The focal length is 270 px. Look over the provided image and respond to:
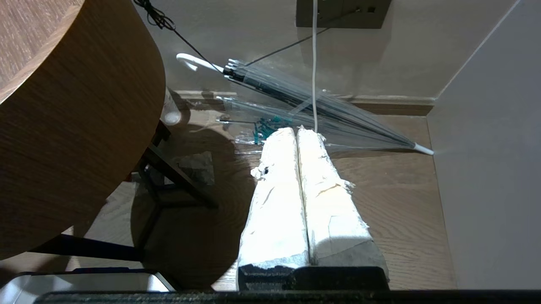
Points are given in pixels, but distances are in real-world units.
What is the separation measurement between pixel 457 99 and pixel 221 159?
628mm

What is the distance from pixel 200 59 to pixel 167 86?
201 mm

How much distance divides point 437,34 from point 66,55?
63.6 cm

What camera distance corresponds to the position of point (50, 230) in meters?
0.283

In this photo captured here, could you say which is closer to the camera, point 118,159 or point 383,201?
point 118,159

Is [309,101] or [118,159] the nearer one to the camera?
[118,159]

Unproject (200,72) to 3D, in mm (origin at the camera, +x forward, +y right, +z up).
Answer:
(723, -187, 216)

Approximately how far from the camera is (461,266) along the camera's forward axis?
628mm

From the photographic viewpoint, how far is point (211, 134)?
0.825 metres

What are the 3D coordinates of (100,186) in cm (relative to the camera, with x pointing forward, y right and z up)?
(29.8, -18.6, -3.6)

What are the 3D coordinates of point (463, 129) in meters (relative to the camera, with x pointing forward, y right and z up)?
(0.629, 0.448, 0.057)

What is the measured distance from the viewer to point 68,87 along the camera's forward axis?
22.2cm

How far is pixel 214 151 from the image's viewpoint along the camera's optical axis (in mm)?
803

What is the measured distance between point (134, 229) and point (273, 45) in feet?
1.945

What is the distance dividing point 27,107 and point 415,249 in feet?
2.541

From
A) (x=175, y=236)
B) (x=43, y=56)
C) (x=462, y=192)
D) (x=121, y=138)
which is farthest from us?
(x=175, y=236)

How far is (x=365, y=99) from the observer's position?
0.788m

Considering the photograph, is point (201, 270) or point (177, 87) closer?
point (201, 270)

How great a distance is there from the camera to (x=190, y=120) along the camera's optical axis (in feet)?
2.785

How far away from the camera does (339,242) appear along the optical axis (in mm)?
71

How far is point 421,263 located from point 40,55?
0.794m

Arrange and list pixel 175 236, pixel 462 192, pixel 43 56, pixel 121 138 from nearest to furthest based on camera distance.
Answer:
pixel 43 56 → pixel 121 138 → pixel 462 192 → pixel 175 236

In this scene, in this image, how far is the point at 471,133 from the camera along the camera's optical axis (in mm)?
597
